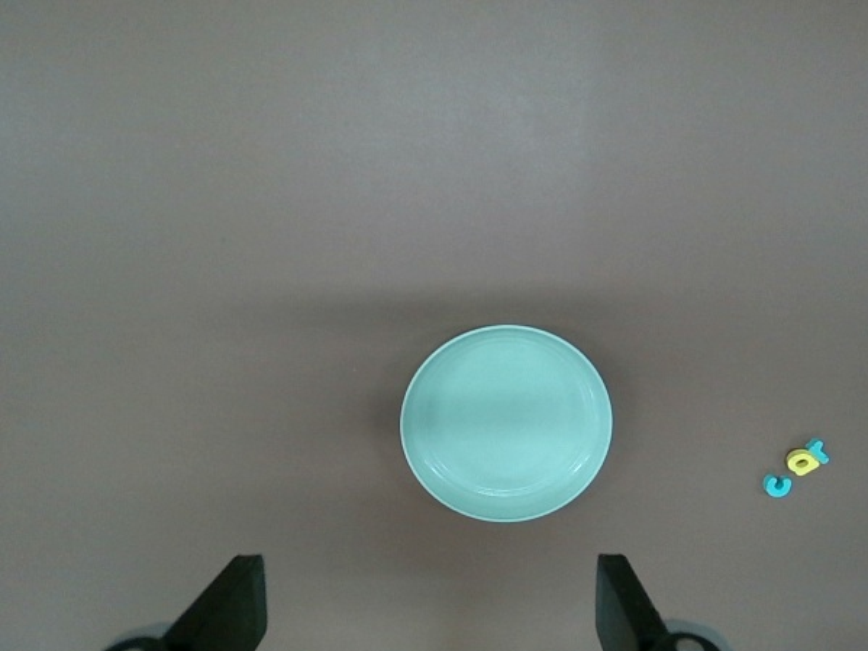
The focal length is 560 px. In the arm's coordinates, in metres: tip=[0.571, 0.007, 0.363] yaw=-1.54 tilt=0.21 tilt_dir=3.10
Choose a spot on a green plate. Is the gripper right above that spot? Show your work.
Green plate: pixel (507, 409)
Going straight down, the gripper lands at: (461, 303)
Error right in the picture ≈ 0.042 m
Error up in the picture ≈ -0.104 m
Picture right, in the arm's axes = (cos(yaw), sin(yaw)) = (cos(-1.54), sin(-1.54)) = (0.031, -1.000)
Picture up, in the arm's axes = (-sin(yaw), cos(yaw)) = (1.000, 0.031)
Move = error right * picture right + error up * picture up = 0.042 * (0.031, -1.000) + (-0.104) * (1.000, 0.031) = (-0.103, -0.045) m
Goal = tip + move = (0.571, 0.007) + (-0.103, -0.045) = (0.468, -0.038) m
Length of the move = sqrt((-0.103)^2 + (-0.045)^2) = 0.112 m
Lined up (within 0.02 m)? 0.112 >= 0.02, so no
